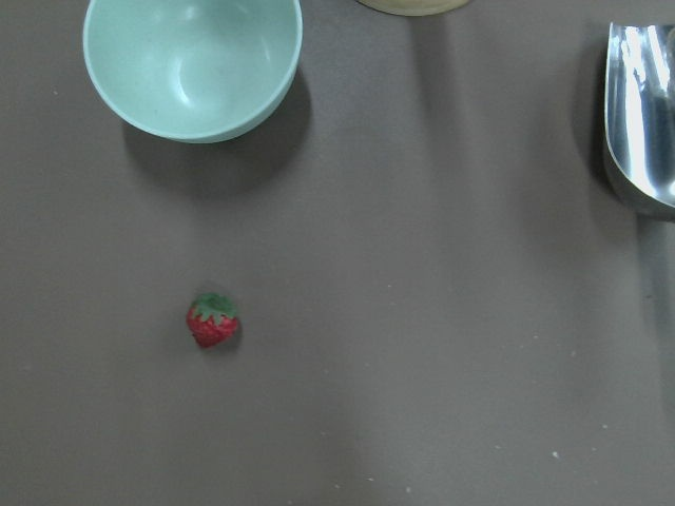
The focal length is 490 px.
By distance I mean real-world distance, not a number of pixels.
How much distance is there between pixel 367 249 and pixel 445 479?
0.157 metres

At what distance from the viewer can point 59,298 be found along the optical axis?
33.8 centimetres

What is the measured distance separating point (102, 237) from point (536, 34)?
335 millimetres

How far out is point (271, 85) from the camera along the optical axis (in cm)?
32.9

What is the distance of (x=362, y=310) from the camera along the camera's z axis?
1.072ft

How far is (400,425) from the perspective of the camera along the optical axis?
1.044ft

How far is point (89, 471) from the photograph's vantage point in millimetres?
325

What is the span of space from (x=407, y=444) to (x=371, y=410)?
31 millimetres

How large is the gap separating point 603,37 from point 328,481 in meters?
0.355

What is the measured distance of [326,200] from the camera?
33.6cm

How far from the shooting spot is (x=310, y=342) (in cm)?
32.6

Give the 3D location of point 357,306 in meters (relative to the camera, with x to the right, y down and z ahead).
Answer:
(0.012, 0.037, 0.327)

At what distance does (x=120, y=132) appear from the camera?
0.347 meters

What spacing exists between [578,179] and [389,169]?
0.417 feet

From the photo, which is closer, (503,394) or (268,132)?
(503,394)

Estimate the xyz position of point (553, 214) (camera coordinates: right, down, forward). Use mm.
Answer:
(144, -25, 327)

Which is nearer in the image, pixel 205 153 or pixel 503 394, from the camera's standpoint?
pixel 503 394

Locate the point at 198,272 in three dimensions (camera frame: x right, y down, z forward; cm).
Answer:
(-9.6, 1.4, 33.5)

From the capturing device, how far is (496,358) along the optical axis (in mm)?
319

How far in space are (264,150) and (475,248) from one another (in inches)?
6.30

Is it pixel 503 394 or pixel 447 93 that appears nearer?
pixel 503 394
